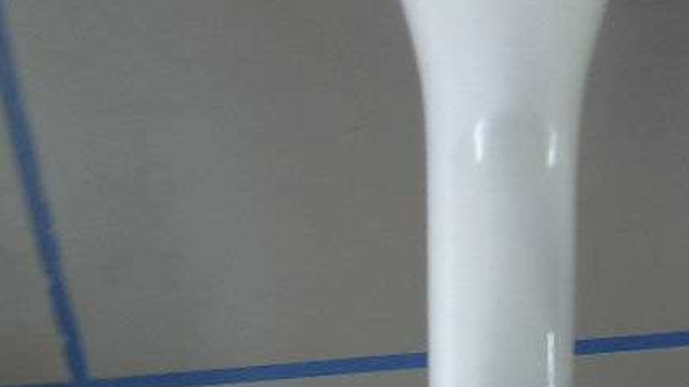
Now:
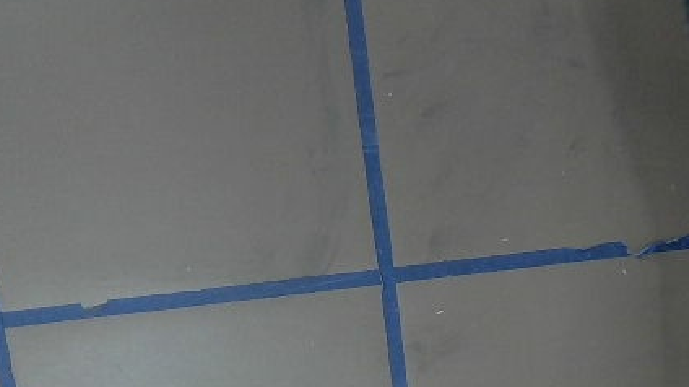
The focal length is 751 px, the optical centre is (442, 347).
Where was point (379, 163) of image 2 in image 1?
out of view
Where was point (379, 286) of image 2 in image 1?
out of view
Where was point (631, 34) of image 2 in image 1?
out of view
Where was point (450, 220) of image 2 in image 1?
out of view
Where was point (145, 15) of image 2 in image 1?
out of view
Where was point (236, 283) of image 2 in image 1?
out of view
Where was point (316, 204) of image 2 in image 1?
out of view
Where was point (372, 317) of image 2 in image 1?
out of view
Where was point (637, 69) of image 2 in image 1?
out of view
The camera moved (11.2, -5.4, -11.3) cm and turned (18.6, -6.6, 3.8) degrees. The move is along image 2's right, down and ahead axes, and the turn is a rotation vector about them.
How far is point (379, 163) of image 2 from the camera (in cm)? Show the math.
Same point in image 1: out of view, so can't triangulate
Depth ≈ 46.1 cm
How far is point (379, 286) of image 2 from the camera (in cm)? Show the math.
Same point in image 1: out of view, so can't triangulate
Depth ≈ 47.4 cm
